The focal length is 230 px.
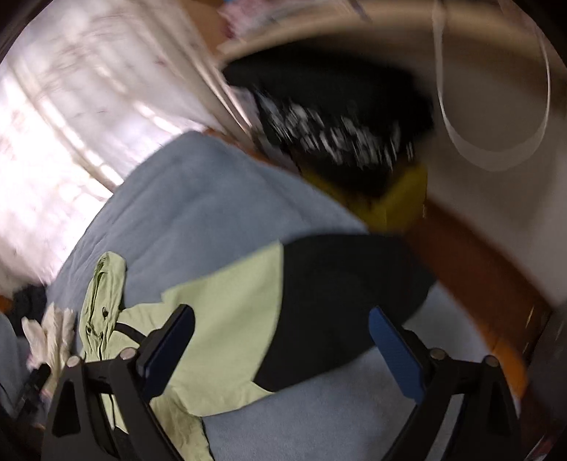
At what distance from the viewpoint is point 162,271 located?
42.0 cm

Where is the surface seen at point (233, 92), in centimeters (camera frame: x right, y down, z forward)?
(-26.2, -73.6, 100.7)

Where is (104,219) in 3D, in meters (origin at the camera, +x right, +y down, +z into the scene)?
(-0.817, -0.065, 0.788)

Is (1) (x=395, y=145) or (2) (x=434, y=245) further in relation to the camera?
(2) (x=434, y=245)

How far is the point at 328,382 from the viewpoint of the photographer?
198mm

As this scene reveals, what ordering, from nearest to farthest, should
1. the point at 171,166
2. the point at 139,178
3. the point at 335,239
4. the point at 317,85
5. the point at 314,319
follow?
the point at 314,319 < the point at 335,239 < the point at 317,85 < the point at 171,166 < the point at 139,178

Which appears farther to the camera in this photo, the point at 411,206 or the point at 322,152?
the point at 411,206

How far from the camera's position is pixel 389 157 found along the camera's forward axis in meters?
0.59

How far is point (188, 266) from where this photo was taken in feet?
1.30

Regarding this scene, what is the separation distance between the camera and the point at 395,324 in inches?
3.32

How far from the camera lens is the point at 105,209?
2.834 ft

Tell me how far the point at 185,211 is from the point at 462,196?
930 millimetres

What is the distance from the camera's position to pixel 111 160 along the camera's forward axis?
0.93 m

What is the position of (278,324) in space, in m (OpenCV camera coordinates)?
(-0.007, 0.116, 0.260)

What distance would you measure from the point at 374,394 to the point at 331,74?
652 millimetres

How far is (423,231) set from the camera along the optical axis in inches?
33.58

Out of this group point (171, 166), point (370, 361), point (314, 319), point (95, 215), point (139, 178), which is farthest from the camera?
point (95, 215)

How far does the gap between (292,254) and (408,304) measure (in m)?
0.17

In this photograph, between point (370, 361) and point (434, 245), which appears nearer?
point (370, 361)

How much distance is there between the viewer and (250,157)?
574 millimetres

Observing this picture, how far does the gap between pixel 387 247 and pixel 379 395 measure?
18.8 centimetres

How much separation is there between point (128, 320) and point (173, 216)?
0.910 feet

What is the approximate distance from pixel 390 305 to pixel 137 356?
253 millimetres
